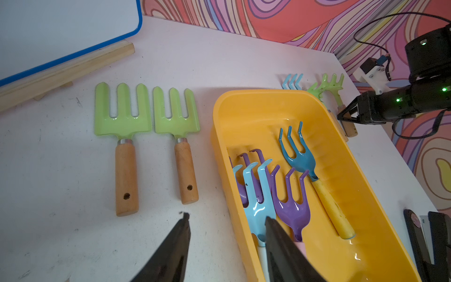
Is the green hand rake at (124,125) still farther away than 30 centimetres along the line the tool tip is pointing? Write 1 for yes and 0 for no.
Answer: 0
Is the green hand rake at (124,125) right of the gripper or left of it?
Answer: left
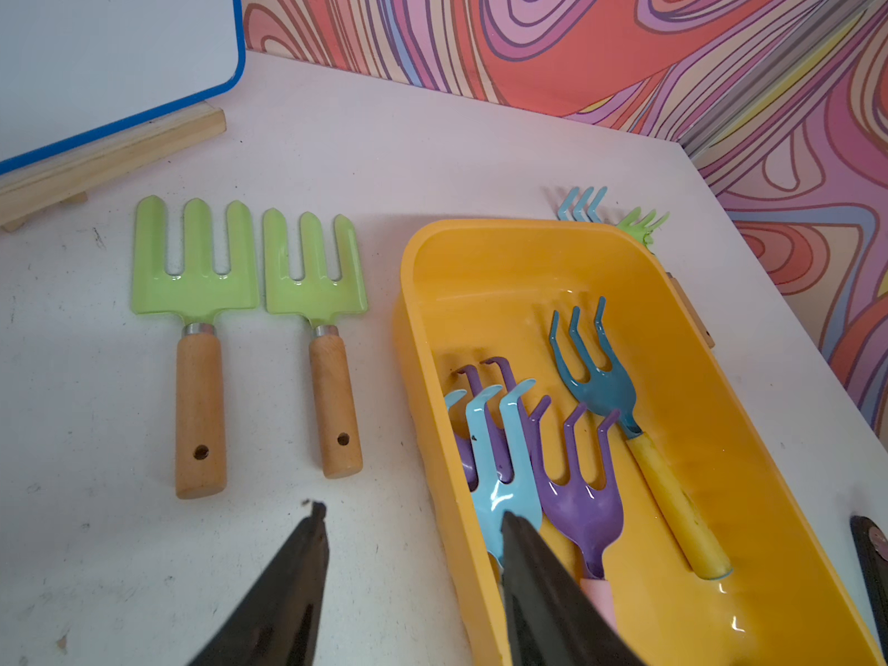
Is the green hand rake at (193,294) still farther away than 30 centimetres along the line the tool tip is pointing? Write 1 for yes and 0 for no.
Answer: 0
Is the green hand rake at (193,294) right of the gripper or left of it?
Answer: left
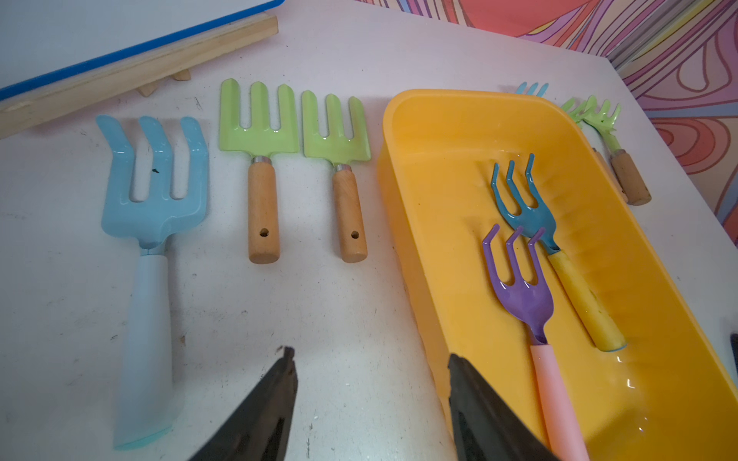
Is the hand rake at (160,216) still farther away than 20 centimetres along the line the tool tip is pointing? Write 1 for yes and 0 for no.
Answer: 0
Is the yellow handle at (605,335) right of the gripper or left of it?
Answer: right
